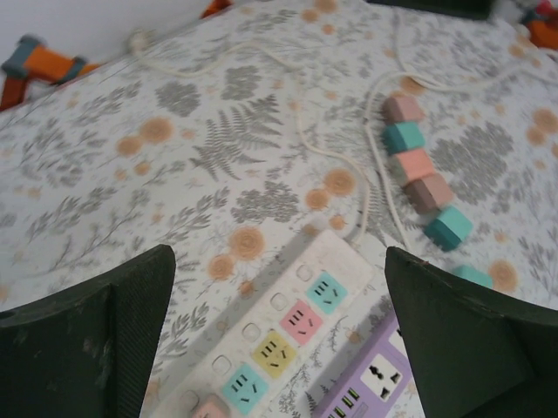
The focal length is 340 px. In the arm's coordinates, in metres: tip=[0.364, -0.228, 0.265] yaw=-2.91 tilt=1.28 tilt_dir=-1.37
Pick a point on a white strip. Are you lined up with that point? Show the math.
White strip: at (328, 254)
Going straight down, the gripper lands at: (256, 312)
Offset right in the image ≈ 0.079 m
Offset up in the image ≈ 0.064 m
Image right, in the arm's axes = (cos(yaw), sin(yaw)) = (cos(-2.91), sin(-2.91)) = (-0.973, -0.230)
Image up, in the arm's axes = (-sin(yaw), cos(yaw)) = (0.230, -0.973)
Move = offset right × image right + offset up × image up = 0.079 × (-0.973, -0.230) + 0.064 × (0.230, -0.973) = (-0.062, -0.080) m
New position = tip + move = (0.364, -0.228) + (-0.062, -0.080) = (0.302, -0.308) m
Length of the move = √((-0.062)² + (-0.080)²) = 0.101 m
Lined up (within 0.02 m)? 0.101 ≥ 0.02, so no
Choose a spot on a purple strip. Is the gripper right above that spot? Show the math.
Purple strip: at (370, 392)
Going straight down, the gripper lands at: (256, 312)
Offset right in the image ≈ 0.117 m
Offset up in the image ≈ -0.075 m
Image right, in the arm's axes = (cos(yaw), sin(yaw)) = (cos(-2.91), sin(-2.91)) = (-0.973, -0.230)
Image up, in the arm's axes = (-sin(yaw), cos(yaw)) = (0.230, -0.973)
Move = offset right × image right + offset up × image up = 0.117 × (-0.973, -0.230) + (-0.075) × (0.230, -0.973) = (-0.131, 0.046) m
New position = tip + move = (0.364, -0.228) + (-0.131, 0.046) = (0.233, -0.182) m
Length of the move = √((-0.131)² + 0.046²) = 0.139 m
Lined up (within 0.02 m)? 0.139 ≥ 0.02, so no
